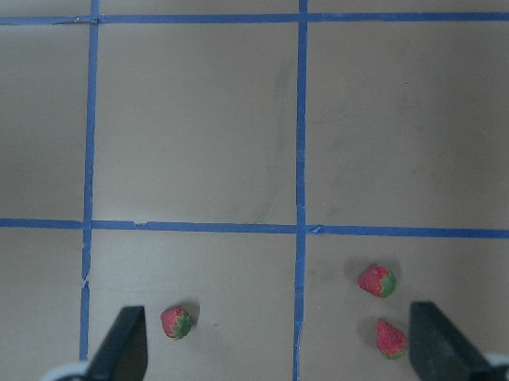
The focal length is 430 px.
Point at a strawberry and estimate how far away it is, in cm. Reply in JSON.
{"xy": [376, 280], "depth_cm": 45.2}
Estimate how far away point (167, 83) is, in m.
0.496
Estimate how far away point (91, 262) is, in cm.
49.7
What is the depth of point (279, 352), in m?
0.483
